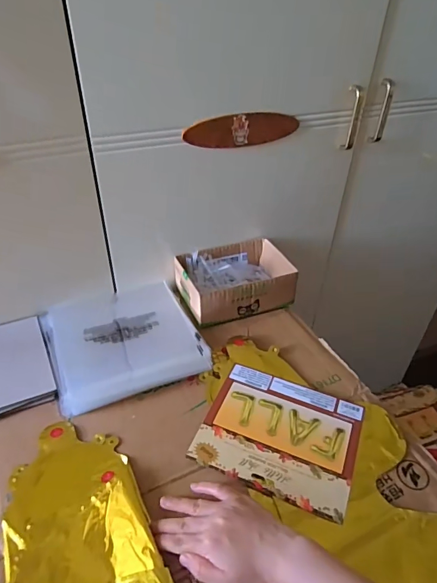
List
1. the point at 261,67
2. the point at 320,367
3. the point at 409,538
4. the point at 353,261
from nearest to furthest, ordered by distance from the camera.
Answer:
the point at 409,538, the point at 320,367, the point at 261,67, the point at 353,261

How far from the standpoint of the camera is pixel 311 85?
70.4cm

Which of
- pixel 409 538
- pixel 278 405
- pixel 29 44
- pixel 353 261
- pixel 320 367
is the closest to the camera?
pixel 409 538

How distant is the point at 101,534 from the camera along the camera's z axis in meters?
0.43

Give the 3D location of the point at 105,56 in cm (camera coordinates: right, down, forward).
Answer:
(-18.4, -38.3, 68.5)

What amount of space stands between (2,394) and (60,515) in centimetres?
20.1

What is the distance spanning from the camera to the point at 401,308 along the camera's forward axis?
1495 mm

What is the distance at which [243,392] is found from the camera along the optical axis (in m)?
0.57

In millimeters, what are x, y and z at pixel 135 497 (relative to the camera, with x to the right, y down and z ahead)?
(-92, 230, 455)

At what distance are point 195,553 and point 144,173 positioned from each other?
54.4 centimetres

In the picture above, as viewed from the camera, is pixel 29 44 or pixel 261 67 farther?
pixel 29 44

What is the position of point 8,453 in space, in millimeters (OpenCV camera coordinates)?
(-256, 199, 504)

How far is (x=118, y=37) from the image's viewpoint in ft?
2.22

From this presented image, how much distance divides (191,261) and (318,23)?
0.43 meters

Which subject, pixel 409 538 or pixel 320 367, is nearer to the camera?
pixel 409 538

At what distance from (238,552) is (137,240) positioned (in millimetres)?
506

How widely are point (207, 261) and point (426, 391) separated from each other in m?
0.68

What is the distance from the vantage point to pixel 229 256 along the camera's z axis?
2.530 ft

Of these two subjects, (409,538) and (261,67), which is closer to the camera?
(409,538)

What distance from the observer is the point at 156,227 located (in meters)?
0.74

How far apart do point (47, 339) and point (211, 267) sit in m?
0.30

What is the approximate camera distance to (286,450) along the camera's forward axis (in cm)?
50.9

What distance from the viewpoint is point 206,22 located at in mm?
689
